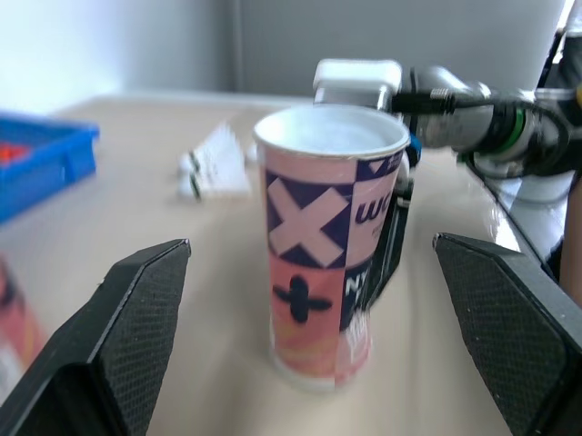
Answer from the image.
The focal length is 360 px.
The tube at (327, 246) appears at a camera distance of sixteen centimetres.
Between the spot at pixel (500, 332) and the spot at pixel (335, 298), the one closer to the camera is the spot at pixel (500, 332).
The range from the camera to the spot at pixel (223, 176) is forty-two centimetres.
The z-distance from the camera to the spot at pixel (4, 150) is forty-seven centimetres.
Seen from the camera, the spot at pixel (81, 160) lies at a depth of forty-three centimetres.
